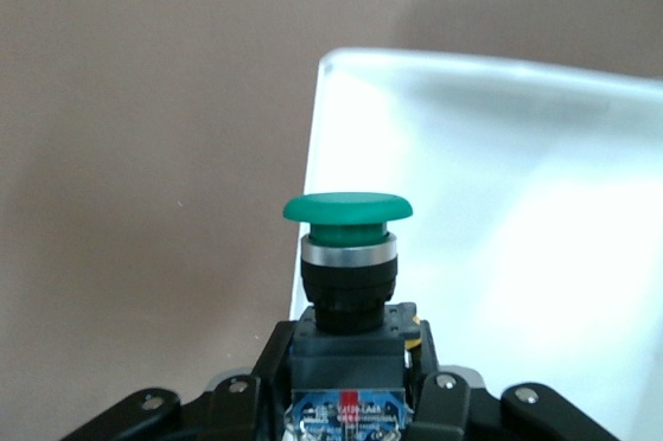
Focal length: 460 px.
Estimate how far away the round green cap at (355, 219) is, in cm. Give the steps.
True size ≈ 3.2 cm
Opposite edges: (291, 219), (395, 219)
Size in pixels = 395 − 291 = 104 px
Distance from the camera = focal length × true size / size in pixels = 460 × 3.2 / 104 = 14.2 cm
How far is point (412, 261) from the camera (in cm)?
28.2
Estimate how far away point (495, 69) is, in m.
0.263
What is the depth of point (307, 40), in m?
0.298
